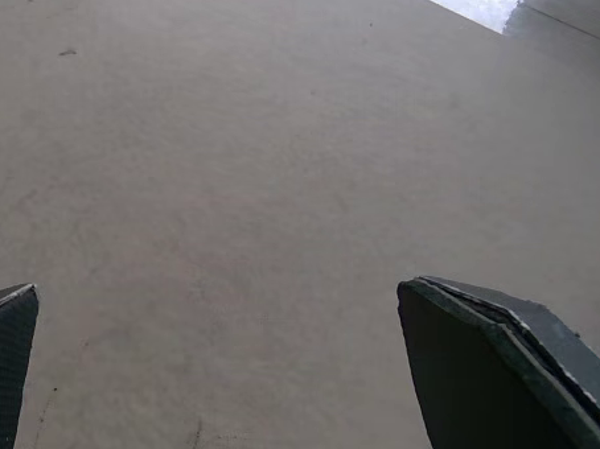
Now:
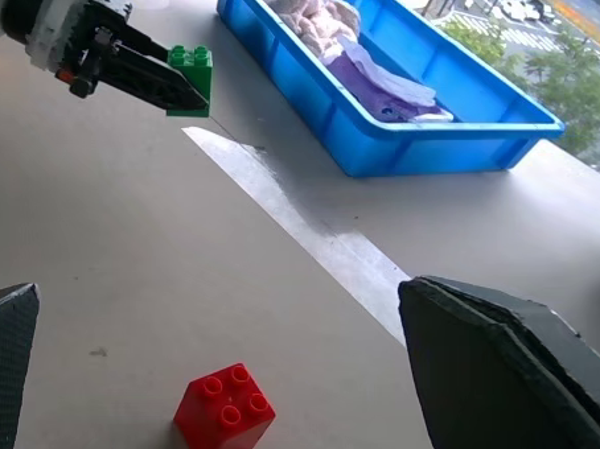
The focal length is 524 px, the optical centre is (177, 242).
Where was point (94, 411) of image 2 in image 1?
[70, 96]
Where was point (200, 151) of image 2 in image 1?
out of view
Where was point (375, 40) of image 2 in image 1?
out of view
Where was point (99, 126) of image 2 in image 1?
out of view
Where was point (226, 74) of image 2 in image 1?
out of view
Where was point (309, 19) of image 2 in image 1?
out of view
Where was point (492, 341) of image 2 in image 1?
on the gripper
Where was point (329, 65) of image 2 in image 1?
out of view
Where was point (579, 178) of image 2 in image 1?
out of view
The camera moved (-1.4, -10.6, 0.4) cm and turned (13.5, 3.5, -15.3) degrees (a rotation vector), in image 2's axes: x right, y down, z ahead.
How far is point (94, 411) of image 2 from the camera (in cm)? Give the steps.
Match in image 1: (70, 96)
Lens distortion: small
With the camera's turn undone = (70, 96) rotated by (-13.5, -3.5, 15.3) degrees = (67, 194)
Shift in y = 194 - 411 = -217 px
Pixels from centre = 194 - 242 = -48 px
Depth = (focal length × move down - pixels from centre × move ahead) / shift = (524 × (-10.6) - (-48) × 0.4) / (-217) = (-5554.4 - (-19.2)) / (-217) = -5535.2 / (-217) = 25.5 cm
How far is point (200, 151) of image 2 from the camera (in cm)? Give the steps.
Match in image 1: out of view, so can't triangulate
Depth by eye ≈ 42.7 cm
